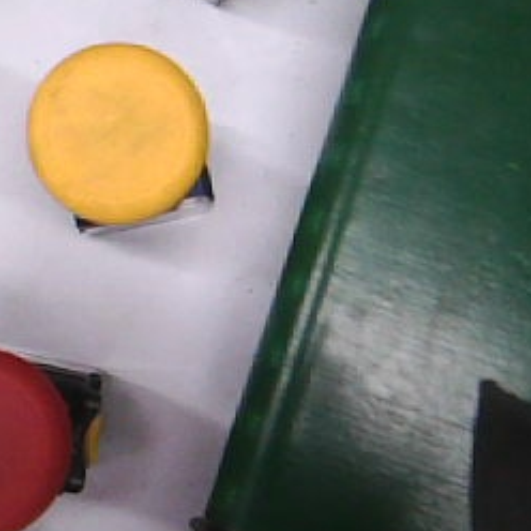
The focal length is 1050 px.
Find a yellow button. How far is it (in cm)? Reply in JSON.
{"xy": [118, 114], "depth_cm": 21.7}
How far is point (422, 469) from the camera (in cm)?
21.6
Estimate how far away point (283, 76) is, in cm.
29.5
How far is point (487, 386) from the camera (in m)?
0.128
